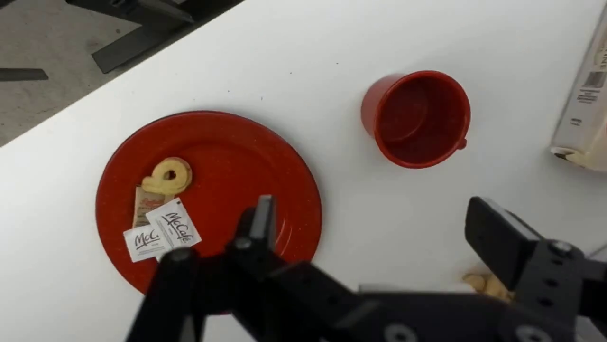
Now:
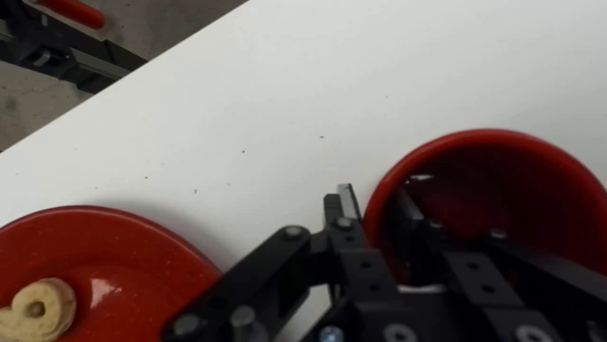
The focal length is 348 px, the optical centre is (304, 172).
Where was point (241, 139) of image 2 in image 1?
[289, 66]
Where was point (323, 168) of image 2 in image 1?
[337, 83]
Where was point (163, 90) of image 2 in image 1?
[235, 33]
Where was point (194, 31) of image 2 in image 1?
out of view
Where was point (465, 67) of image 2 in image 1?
[415, 23]
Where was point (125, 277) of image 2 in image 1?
[220, 152]
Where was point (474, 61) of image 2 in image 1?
[420, 20]
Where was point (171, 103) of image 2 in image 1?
[241, 42]
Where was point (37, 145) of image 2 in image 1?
[144, 71]
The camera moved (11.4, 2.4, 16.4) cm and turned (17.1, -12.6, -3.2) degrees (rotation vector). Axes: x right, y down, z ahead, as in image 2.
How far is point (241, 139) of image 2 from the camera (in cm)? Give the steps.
Match in image 1: (289, 66)
Lens distortion: small
With the camera's turn undone = (289, 66) rotated by (-17.1, 12.6, 3.2) degrees = (369, 174)
Parallax in x = 369 - 241 = 128 px
Pixels from centre = 369 - 304 = 65 px
Depth = (focal length * move right - pixels from centre * move ahead) / parallax = (348 * 11.4 - 65 * 16.4) / 128 = (3967.2 - 1066) / 128 = 2901.2 / 128 = 22.7 cm
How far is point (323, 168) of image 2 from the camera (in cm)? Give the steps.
Match in image 1: (337, 83)
Lens distortion: small
With the camera's turn undone = (337, 83) rotated by (-17.1, 12.6, 3.2) degrees = (418, 192)
Parallax in x = 418 - 323 = 95 px
Pixels from centre = 418 - 304 = 114 px
Depth = (focal length * move right - pixels from centre * move ahead) / parallax = (348 * 11.4 - 114 * 16.4) / 95 = (3967.2 - 1869.6) / 95 = 2097.6 / 95 = 22.1 cm
